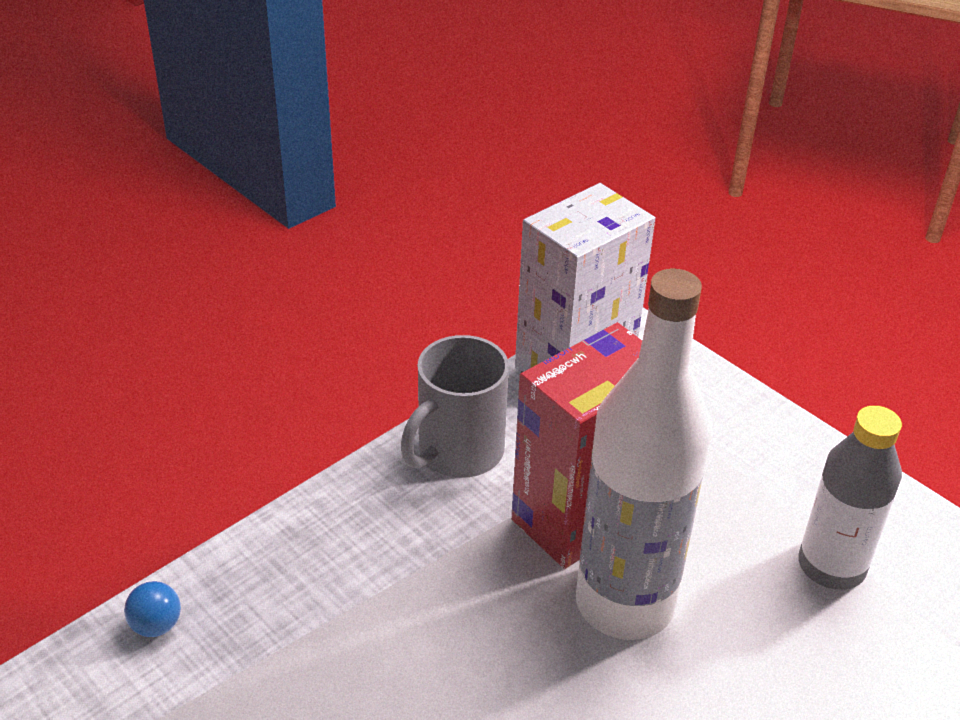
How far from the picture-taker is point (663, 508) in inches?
32.13

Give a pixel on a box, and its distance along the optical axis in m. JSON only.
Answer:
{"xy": [580, 272], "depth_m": 1.003}

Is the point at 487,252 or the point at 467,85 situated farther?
the point at 467,85

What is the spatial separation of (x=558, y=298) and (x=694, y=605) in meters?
0.274

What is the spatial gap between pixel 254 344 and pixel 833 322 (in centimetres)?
99.3

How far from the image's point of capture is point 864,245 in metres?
2.324

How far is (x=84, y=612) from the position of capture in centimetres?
165.8

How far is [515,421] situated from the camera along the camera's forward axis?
3.554 feet

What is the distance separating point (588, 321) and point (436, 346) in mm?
133

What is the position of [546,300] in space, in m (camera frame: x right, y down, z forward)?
(0.056, -0.050, 1.049)

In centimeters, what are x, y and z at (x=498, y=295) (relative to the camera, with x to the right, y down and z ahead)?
(3.3, -11.4, 218.7)

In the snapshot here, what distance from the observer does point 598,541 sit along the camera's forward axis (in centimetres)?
86.0

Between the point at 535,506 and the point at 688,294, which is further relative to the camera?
the point at 535,506

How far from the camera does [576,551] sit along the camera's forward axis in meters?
0.953

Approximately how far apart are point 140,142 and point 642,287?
1.723 meters

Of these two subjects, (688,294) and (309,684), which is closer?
(688,294)

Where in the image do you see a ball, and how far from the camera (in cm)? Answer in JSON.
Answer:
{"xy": [152, 609], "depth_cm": 88.1}

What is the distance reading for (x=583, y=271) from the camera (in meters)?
1.005

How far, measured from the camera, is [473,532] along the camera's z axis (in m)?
0.988
